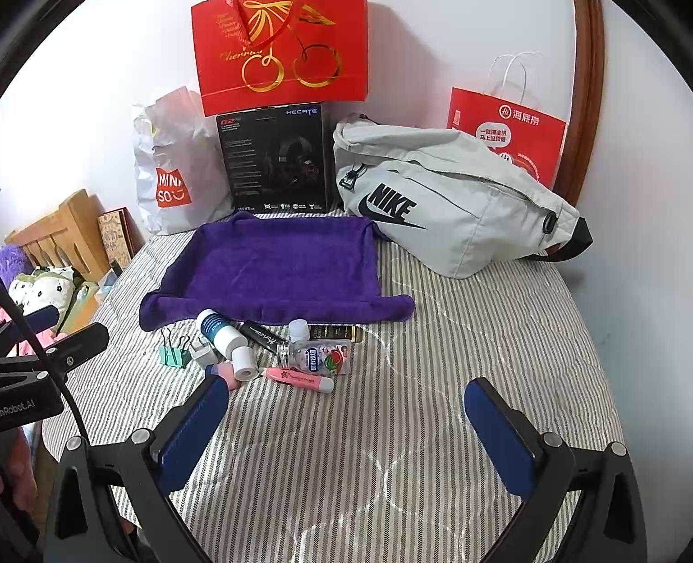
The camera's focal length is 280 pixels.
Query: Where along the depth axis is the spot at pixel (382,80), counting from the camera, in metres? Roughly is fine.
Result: 0.44 m or so.
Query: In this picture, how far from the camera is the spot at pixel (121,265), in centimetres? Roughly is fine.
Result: Close to 76 cm.
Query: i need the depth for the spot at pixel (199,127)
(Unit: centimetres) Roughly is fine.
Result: Roughly 44 cm from the viewpoint.
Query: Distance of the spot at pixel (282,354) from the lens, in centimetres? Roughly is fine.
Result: I'd estimate 29 cm.
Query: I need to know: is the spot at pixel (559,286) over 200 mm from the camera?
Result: yes
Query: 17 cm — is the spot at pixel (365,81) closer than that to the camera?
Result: no
